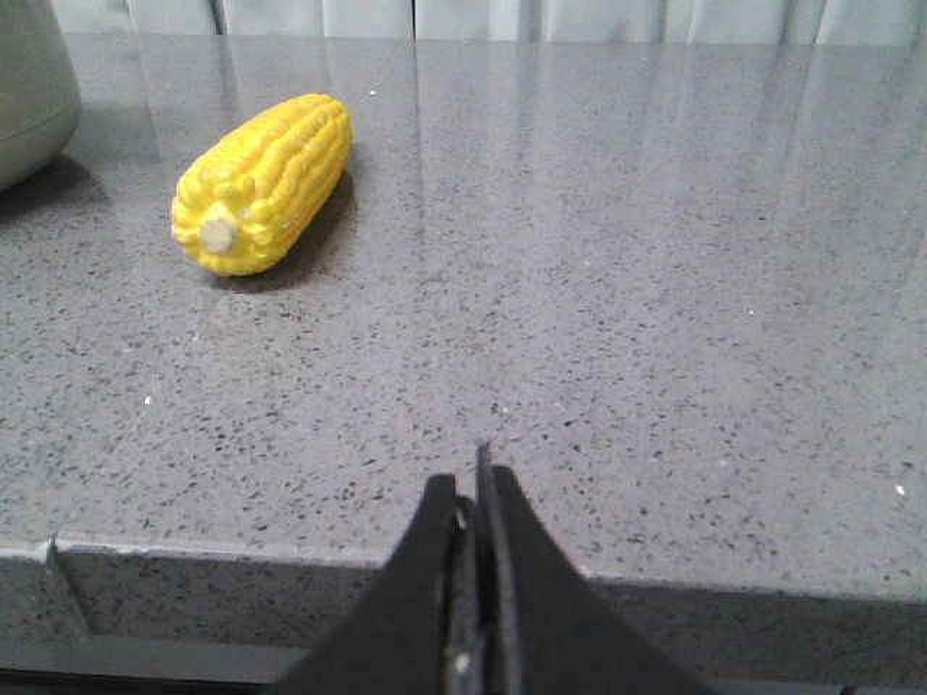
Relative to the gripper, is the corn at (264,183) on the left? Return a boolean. true
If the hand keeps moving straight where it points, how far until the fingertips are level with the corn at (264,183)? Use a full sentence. Depth-wise, along the approach, the corn at (264,183) lies in front of the fingers by 17.8 cm.
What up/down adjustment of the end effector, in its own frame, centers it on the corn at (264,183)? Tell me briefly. Shift 2.8 cm up.
